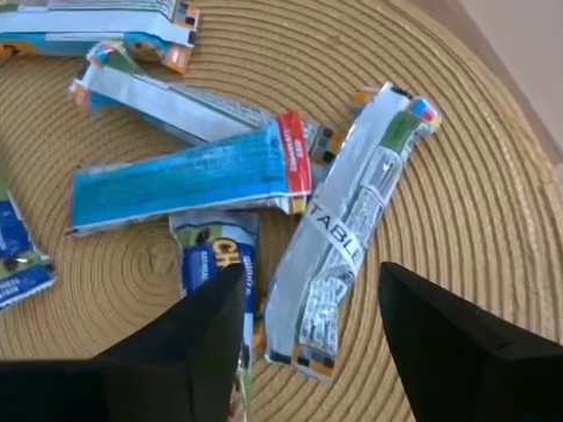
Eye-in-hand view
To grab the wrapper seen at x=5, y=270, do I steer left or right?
left
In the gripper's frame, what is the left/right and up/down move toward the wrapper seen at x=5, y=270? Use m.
left by 0.140 / down by 0.034
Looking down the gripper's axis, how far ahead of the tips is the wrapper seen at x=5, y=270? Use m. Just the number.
0.063
